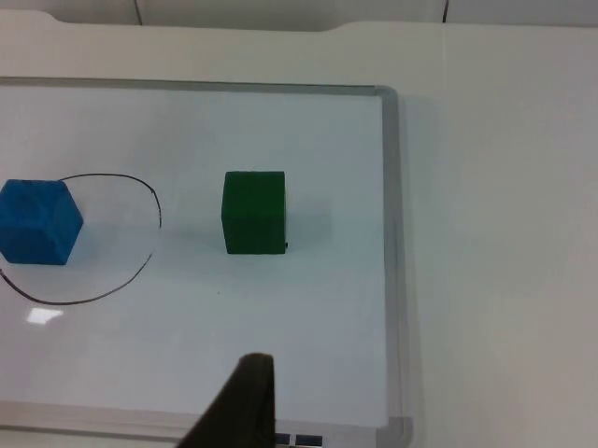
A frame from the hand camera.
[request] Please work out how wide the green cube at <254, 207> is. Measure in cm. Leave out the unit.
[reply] 4.8
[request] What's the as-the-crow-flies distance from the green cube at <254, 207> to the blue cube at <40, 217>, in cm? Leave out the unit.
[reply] 16.2
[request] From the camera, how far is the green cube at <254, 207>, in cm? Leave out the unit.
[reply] 43.2
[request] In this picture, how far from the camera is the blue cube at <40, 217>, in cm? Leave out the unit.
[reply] 43.5
